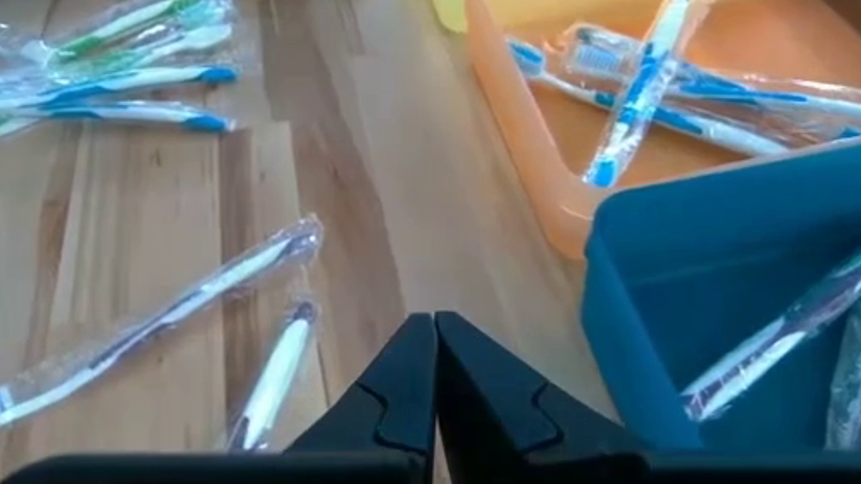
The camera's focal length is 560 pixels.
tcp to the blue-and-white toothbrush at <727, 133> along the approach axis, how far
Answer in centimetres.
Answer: About 19.8 centimetres, forward only.
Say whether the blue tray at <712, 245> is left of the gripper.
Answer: Nope.
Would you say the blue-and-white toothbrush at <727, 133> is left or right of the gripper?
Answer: Right, that's it.
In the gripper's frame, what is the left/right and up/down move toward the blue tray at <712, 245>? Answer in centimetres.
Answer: Move 13.5 centimetres to the right and 3.6 centimetres down.
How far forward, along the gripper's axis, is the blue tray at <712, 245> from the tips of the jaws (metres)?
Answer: Around 0.138 metres to go.
